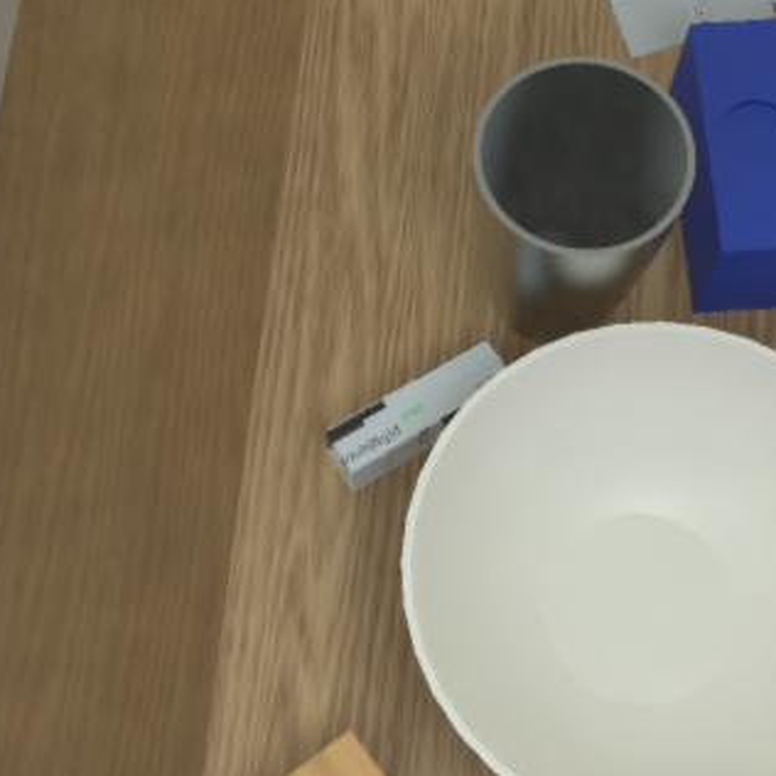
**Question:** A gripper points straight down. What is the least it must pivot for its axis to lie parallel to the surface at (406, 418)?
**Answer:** ~89 degrees

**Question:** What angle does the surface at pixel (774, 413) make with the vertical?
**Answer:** ~24 degrees

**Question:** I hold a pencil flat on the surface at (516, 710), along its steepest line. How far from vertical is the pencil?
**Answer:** ~44 degrees

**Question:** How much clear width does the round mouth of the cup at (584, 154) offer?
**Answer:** ~7.1 centimeters

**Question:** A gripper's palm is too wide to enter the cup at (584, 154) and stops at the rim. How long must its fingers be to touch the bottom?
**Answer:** ~11.5 centimeters

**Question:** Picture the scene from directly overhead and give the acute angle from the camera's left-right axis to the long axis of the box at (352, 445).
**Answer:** ~31 degrees

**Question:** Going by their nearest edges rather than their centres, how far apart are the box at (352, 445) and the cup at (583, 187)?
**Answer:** ~1.4 centimeters

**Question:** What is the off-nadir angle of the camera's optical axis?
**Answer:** ~19 degrees

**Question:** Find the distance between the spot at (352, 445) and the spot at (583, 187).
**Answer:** ~13.8 centimeters

